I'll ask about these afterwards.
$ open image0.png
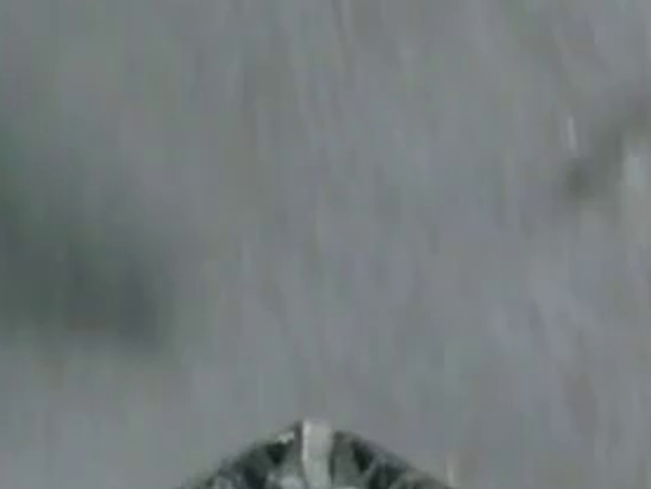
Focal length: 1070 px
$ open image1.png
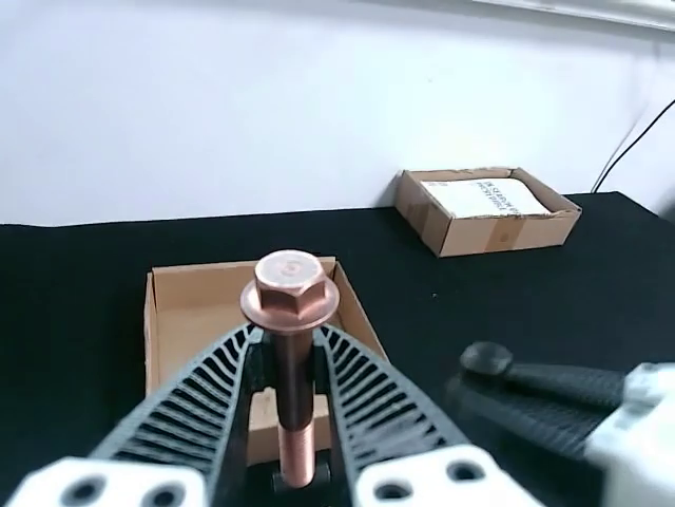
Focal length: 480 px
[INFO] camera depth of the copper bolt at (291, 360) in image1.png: 0.12 meters
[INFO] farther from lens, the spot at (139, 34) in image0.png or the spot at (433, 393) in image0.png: the spot at (433, 393) in image0.png
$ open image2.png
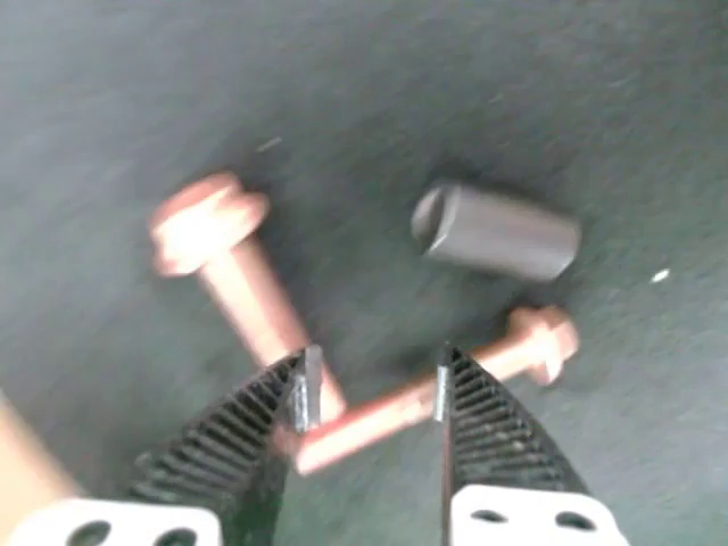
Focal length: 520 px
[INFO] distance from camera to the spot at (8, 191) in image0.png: 0.14 meters
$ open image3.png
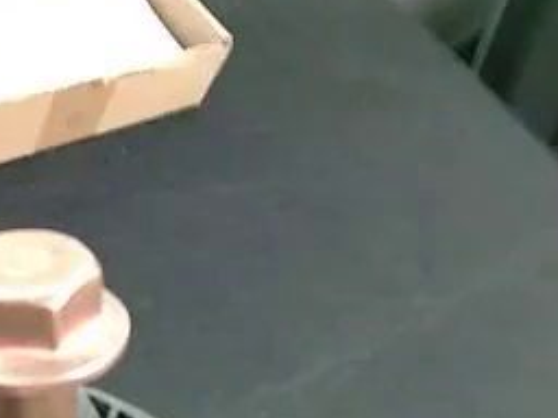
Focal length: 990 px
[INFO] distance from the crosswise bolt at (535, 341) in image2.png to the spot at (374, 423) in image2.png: 0.05 meters
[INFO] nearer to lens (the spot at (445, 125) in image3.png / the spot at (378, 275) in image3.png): the spot at (378, 275) in image3.png
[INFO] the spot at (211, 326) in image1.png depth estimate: 0.39 meters
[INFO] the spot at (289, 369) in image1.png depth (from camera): 0.12 meters
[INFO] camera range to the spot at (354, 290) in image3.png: 0.61 meters
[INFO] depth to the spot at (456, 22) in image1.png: 0.54 meters
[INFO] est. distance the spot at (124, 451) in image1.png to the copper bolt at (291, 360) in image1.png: 0.04 meters
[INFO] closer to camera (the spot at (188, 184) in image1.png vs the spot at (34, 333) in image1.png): the spot at (34, 333) in image1.png
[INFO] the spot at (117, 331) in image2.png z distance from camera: 0.16 meters
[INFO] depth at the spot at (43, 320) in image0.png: 0.15 meters
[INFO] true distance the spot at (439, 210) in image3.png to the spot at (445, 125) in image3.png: 0.10 meters
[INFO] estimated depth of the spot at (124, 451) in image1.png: 0.08 meters
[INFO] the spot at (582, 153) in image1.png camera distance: 0.72 meters
